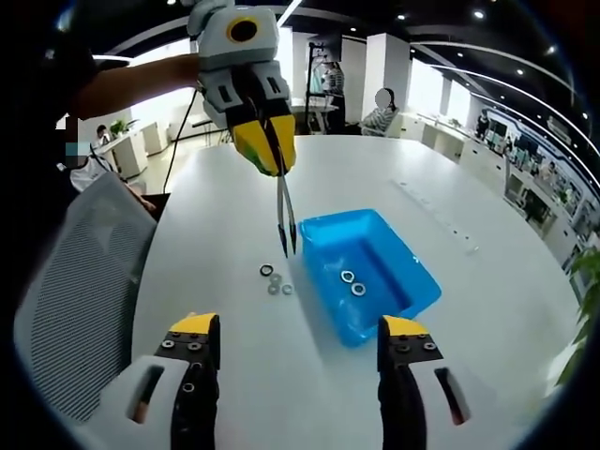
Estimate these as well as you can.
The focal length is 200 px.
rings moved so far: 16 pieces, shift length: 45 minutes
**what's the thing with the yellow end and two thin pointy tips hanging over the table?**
it looks like a gripper tool with tweezer-like tips.

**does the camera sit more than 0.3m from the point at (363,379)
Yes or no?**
no

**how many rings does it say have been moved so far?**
it says 16 pieces have been moved so far.

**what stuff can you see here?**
there's a white table, a blue tray, some small metal rings, a gripper with thin tips, a grey mesh chair, some people and a bit of green plant.

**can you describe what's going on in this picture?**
a gripper is looking out over a white table with a blue tray and some small rings on it, and another tool with thin tweezer-like tips is reaching in from above. a couple of the rings are in the tray and a few more are on the table next to it. behind that is a bright office with people, white counters and ceiling lights.

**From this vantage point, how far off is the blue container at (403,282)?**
Estimated at 0.231m.

